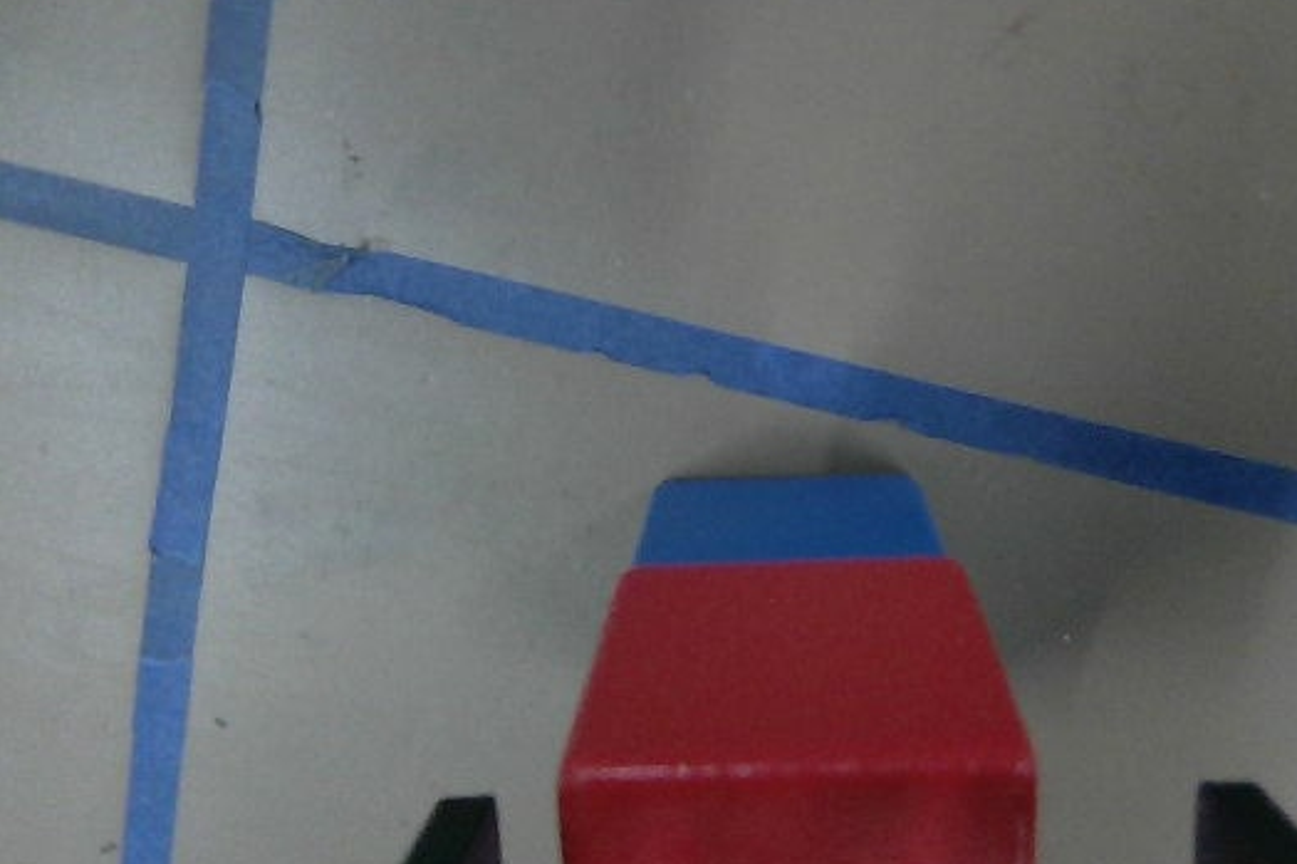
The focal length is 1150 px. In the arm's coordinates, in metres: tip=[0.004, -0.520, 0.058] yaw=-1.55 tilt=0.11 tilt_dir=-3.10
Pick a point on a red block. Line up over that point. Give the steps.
Red block: pixel (800, 771)
Spot straight below the gripper: (818, 636)
Gap right in the picture ≈ -0.006 m
Gap up in the picture ≈ 0.028 m (measured parallel to the ground, though from here the point appears below the landing spot)
Picture right, in the arm's axes = (cos(yaw), sin(yaw)) = (cos(-1.55), sin(-1.55)) = (0.021, -1.000)
Picture up, in the arm's axes = (-sin(yaw), cos(yaw)) = (1.000, 0.021)
Move = gap right · picture right + gap up · picture up = -0.006 · (0.021, -1.000) + 0.028 · (1.000, 0.021) = (0.028, 0.007) m
Goal = tip + move = (0.004, -0.520) + (0.028, 0.007) = (0.032, -0.513) m
Distance to move = √(0.028² + 0.007²) = 0.029 m
Lined up before moving (within 0.02 m)? 0.029 ≥ 0.02, so no
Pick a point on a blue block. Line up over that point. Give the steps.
Blue block: pixel (790, 518)
Spot straight below the gripper: (818, 636)
Gap right in the picture ≈ -0.005 m
Gap up in the picture ≈ 0.031 m
Picture right, in the arm's axes = (cos(yaw), sin(yaw)) = (cos(-1.55), sin(-1.55)) = (0.021, -1.000)
Picture up, in the arm's axes = (-sin(yaw), cos(yaw)) = (1.000, 0.021)
Move = gap right · picture right + gap up · picture up = -0.005 · (0.021, -1.000) + 0.031 · (1.000, 0.021) = (0.031, 0.006) m
Goal = tip + move = (0.004, -0.520) + (0.031, 0.006) = (0.035, -0.514) m
Distance to move = √(0.031² + 0.006²) = 0.032 m
Lined up before moving (within 0.02 m)? 0.032 ≥ 0.02, so no
